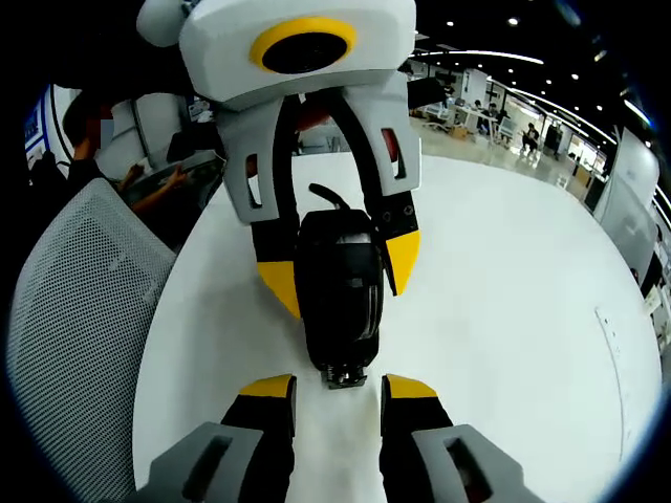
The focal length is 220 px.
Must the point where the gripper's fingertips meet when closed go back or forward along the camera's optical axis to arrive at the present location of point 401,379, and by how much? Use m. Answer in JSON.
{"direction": "back", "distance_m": 0.031}

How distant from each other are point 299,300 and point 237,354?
0.084 metres

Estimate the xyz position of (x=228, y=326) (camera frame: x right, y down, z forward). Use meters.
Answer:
(-0.094, 0.051, 0.170)

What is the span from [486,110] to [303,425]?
557.7cm

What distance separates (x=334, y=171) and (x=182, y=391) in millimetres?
406

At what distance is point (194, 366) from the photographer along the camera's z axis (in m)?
0.143

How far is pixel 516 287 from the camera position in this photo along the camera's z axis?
188 mm

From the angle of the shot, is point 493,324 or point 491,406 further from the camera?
point 493,324

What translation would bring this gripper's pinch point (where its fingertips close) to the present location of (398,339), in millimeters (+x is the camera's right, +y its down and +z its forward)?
(44, -5, 37)

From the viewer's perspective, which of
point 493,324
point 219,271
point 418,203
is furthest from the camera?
point 418,203

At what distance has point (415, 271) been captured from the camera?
0.674 feet

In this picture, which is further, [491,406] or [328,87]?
[491,406]

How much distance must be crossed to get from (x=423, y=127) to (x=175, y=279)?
4.326 meters

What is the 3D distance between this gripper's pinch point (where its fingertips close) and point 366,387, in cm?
3.1

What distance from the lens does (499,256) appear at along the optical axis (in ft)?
0.717

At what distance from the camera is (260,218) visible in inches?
4.27

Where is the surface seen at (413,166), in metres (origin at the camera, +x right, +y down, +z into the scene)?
(0.038, -0.051, 0.099)

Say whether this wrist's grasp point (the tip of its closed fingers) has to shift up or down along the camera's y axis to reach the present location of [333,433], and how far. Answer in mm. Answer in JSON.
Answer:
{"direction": "down", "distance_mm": 49}

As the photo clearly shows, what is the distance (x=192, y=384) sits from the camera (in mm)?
133

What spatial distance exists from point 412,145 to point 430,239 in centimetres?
15.9

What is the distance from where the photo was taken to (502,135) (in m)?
2.981

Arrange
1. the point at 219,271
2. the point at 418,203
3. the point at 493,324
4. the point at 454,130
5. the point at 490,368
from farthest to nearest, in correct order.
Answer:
the point at 454,130 > the point at 418,203 > the point at 219,271 > the point at 493,324 > the point at 490,368

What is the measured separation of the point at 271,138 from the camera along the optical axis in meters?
0.091

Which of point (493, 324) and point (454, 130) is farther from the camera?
point (454, 130)

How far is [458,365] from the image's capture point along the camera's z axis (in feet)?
0.474

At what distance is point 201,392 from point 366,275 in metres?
0.155

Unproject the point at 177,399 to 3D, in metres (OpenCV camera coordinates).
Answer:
(-0.130, 0.109, 0.121)
